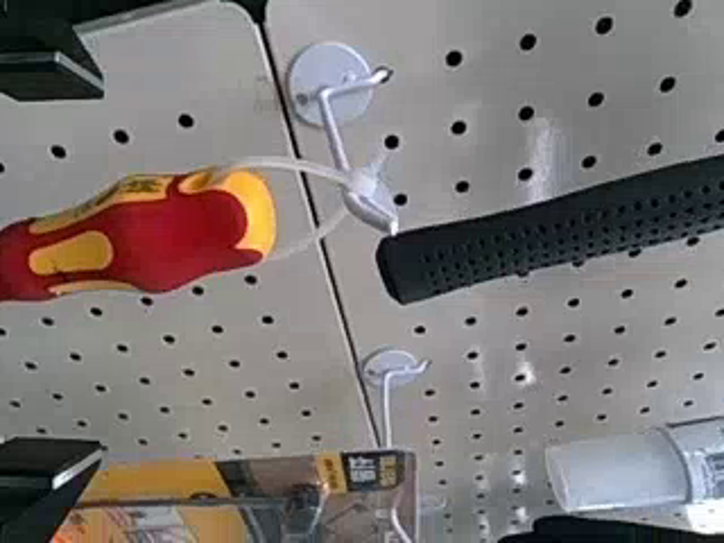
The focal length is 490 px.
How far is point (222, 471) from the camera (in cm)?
21.4
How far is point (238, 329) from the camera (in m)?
0.279
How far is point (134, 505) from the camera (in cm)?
22.9
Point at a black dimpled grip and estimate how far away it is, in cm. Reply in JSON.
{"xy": [682, 200], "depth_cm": 13.9}
